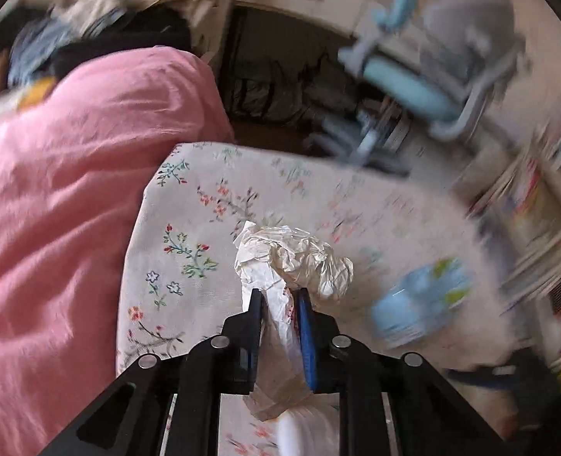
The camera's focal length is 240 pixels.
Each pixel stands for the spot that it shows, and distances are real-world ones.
distance the point at <255, 45> to the point at <185, 143>	121.3 cm.
viewer distance to the point at <317, 124>	108.7 cm.
estimated 3D distance, the point at <452, 112> to the point at <215, 113>	60.5 cm.
camera range to the point at <255, 45>	103.4 cm.
excess range of the point at <452, 112> relative to the point at <185, 143>	21.9 cm.
measured distance the point at <317, 124> to the point at <160, 201>	105.9 cm.
